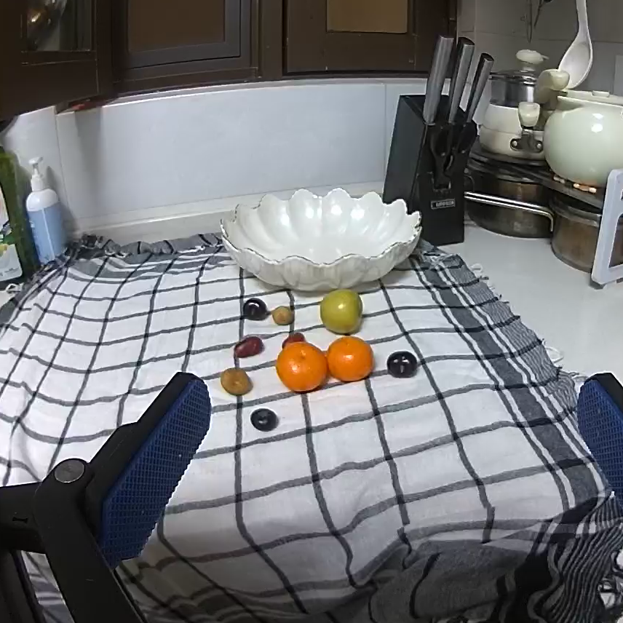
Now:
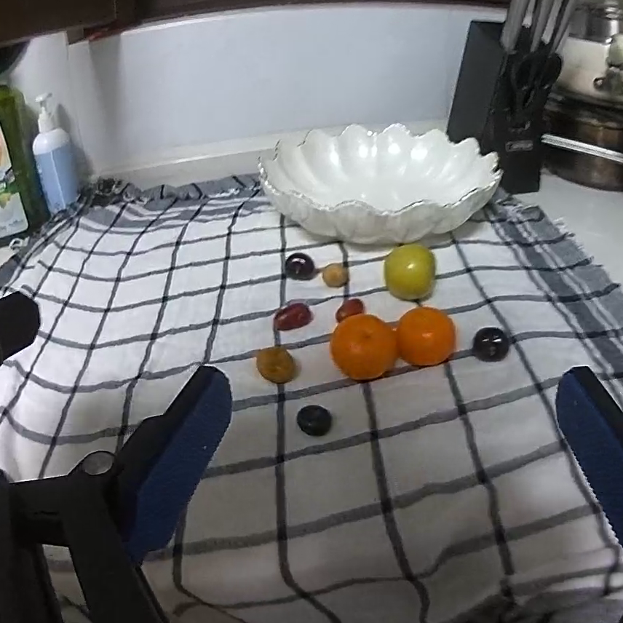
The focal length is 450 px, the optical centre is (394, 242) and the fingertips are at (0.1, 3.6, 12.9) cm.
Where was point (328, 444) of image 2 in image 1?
[274, 436]
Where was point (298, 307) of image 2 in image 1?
[252, 340]
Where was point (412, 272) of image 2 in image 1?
[342, 311]
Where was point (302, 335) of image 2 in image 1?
[256, 361]
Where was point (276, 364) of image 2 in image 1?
[235, 381]
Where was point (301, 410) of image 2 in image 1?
[254, 412]
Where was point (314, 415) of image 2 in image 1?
[263, 415]
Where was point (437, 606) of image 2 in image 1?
[358, 558]
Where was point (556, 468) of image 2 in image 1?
[448, 453]
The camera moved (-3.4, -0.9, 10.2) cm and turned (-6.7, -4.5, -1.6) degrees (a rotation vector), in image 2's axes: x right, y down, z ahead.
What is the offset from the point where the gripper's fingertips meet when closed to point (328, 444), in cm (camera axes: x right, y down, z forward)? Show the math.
In image 1: (274, 436)
Lens distortion: too large to triangulate
Estimated depth ≈ 25.9 cm
Right of the camera ≈ -4.1 cm
Down from the camera ≈ 12.6 cm
Offset = (right, down, depth) - fingertips = (-4.1, 12.6, 25.9) - (0.1, 3.6, 12.9) = (-4.2, 9.0, 13.0) cm
Between the fingers? no
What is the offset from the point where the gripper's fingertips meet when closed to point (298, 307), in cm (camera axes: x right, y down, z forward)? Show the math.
In image 1: (252, 340)
Lens distortion: too large to triangulate
Estimated depth ≈ 36.1 cm
Right of the camera ≈ -7.9 cm
Down from the camera ≈ 5.4 cm
Offset = (right, down, depth) - fingertips = (-7.9, 5.4, 36.1) - (0.1, 3.6, 12.9) = (-8.0, 1.8, 23.2) cm
Between the fingers? no
